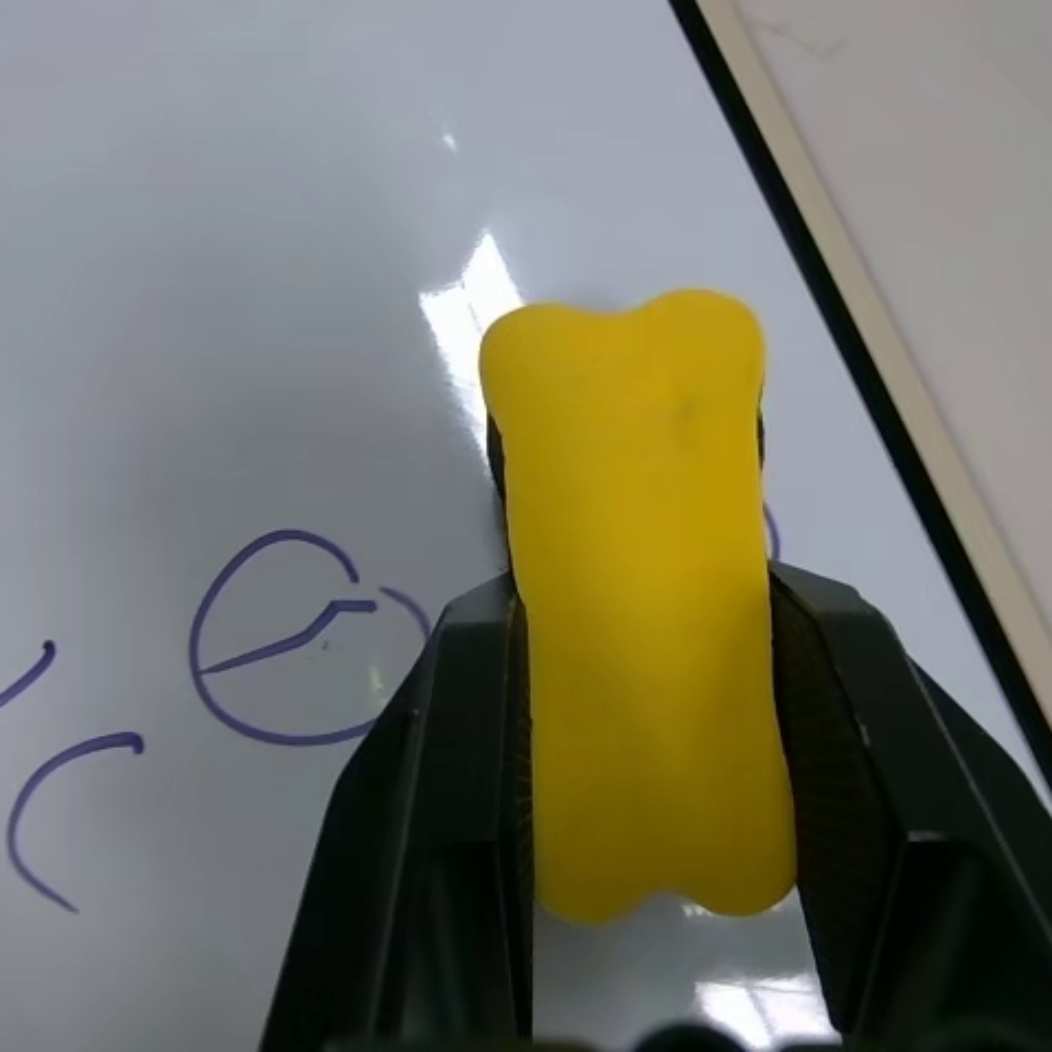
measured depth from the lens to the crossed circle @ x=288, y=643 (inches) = 4.9
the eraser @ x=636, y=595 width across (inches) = 1.0
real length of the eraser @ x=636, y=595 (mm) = 62
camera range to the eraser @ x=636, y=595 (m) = 0.089
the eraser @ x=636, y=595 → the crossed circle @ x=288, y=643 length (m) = 0.059
